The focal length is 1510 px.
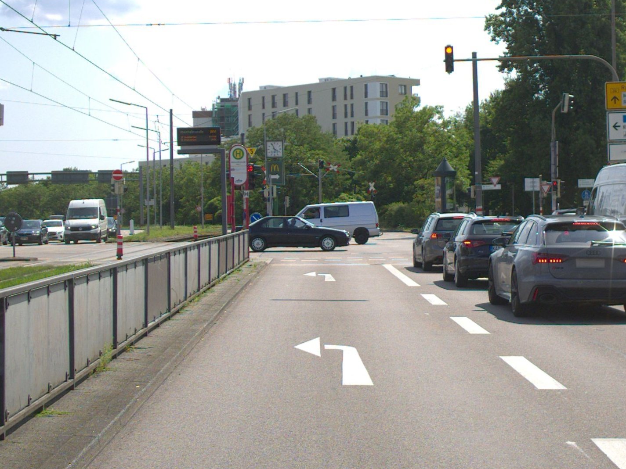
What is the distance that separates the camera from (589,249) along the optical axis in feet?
67.9

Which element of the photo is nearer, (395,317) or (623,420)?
(623,420)

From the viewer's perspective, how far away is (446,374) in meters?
14.0

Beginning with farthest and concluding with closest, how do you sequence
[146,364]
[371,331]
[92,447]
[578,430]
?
[371,331] → [146,364] → [578,430] → [92,447]

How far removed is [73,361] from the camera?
1135 cm

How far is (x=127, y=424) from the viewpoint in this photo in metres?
10.3

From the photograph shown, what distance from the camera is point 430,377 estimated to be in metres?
13.6

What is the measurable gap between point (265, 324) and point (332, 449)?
32.2ft

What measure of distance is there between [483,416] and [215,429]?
2088mm

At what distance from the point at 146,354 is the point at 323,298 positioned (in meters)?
10.1

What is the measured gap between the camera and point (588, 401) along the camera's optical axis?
11.9 metres

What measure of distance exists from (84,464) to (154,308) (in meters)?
8.18

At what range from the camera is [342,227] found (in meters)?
57.2

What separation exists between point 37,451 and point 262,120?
129 feet

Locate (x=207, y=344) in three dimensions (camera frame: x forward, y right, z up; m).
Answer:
(16.61, -1.16, -1.20)

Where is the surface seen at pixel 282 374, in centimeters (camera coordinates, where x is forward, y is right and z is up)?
(1381, -28, -127)

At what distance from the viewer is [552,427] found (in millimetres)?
10495

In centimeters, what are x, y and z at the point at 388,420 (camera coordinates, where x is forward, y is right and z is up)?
(1108, 55, -136)

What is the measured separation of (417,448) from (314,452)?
28.1 inches

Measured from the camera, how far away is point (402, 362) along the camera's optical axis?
49.0 ft

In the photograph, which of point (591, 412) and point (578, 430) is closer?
point (578, 430)

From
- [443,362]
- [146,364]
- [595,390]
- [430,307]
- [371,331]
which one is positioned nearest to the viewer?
[595,390]

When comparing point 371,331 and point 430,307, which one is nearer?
point 371,331
